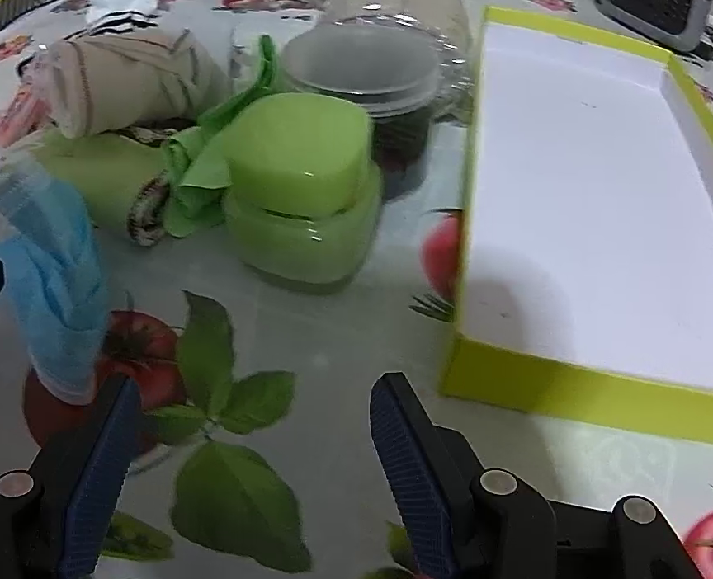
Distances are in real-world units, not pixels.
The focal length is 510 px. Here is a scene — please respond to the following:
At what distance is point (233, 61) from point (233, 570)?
0.252m

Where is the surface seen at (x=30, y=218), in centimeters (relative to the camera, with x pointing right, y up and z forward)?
(-9.3, 2.0, 12.3)

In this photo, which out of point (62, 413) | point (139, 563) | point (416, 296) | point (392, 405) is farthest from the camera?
point (416, 296)

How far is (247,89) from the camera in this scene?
187mm

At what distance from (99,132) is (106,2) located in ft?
0.768

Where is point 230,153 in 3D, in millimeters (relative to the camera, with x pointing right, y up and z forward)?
(-40, 44, 156)

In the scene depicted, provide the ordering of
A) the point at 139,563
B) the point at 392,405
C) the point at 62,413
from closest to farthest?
the point at 392,405
the point at 139,563
the point at 62,413

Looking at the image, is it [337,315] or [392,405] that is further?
[337,315]

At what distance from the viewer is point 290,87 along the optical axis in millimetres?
189

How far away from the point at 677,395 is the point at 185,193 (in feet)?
0.654

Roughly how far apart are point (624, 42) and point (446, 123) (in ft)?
0.567

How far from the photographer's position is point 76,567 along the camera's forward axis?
0.200 ft

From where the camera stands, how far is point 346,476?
150 millimetres

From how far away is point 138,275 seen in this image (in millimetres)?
197

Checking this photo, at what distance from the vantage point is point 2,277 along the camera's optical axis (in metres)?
0.133

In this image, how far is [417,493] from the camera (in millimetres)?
89

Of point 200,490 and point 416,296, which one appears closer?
point 200,490

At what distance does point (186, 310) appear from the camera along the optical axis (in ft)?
0.615

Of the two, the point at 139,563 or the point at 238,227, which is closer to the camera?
the point at 139,563

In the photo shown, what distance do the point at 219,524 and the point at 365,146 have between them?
0.126m

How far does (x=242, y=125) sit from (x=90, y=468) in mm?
124

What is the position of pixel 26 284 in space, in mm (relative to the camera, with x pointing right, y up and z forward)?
(-104, 0, 138)

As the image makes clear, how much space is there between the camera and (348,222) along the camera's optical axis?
0.556 feet
